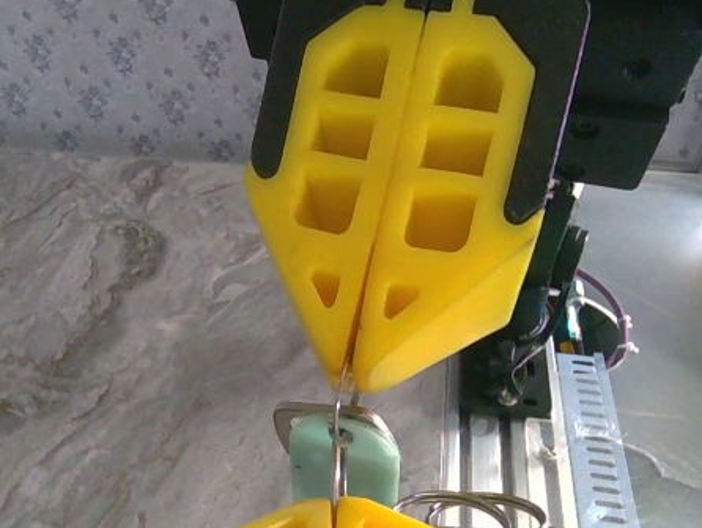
is the camera less than 4.1 centimeters away from the point at (490, 238)
Reply YES or NO.
NO

I'd like to know which is nearer the camera: the point at (553, 388) or the point at (622, 59).
The point at (622, 59)

Which one is closer up, the point at (553, 344) or the point at (173, 49)?
The point at (553, 344)

Is the point at (438, 150) nearer to the point the photo was taken from than the point at (501, 489)? Reply YES or NO.
YES

